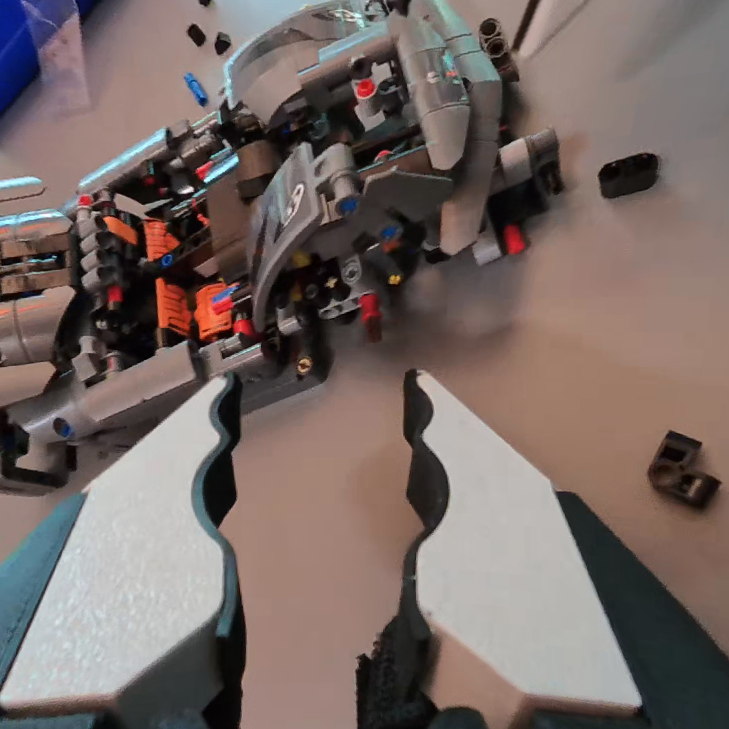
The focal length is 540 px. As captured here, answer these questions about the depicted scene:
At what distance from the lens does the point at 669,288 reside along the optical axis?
0.545 feet

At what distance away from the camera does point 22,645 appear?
2.35 inches

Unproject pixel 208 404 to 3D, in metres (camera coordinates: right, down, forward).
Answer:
(-0.034, 0.010, 0.114)

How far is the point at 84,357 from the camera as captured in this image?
19.3 cm

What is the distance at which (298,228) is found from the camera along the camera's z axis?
144mm

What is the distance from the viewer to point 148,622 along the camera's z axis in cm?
6.4

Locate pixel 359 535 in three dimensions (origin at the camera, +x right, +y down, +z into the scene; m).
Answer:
(-0.002, 0.060, 0.180)

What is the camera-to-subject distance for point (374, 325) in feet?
0.611

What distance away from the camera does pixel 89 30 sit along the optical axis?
38.2 cm

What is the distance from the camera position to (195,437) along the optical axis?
4.05 inches

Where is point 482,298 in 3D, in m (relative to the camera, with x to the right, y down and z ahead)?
(0.039, -0.020, 0.190)

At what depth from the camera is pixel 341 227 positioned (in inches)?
5.86
